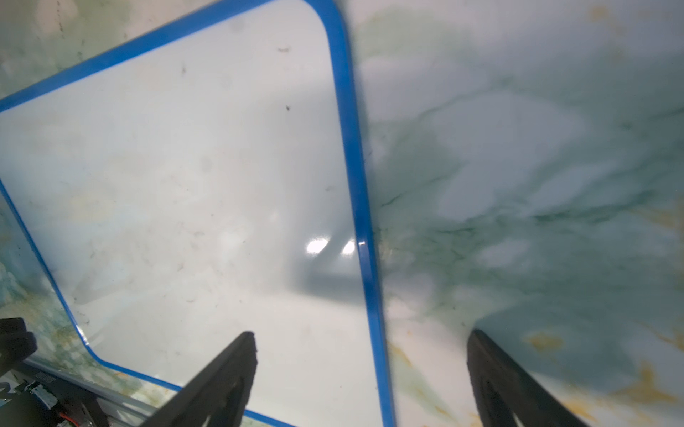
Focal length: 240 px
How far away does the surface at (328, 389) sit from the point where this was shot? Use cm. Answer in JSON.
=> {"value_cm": 13.2}
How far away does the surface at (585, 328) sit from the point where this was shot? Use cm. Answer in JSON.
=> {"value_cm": 8.2}
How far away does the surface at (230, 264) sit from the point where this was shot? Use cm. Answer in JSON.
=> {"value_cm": 12.8}
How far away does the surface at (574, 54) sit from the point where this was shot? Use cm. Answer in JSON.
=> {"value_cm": 6.4}
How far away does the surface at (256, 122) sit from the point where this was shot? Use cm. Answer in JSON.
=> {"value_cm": 9.8}
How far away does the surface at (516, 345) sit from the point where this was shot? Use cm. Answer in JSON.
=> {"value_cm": 9.1}
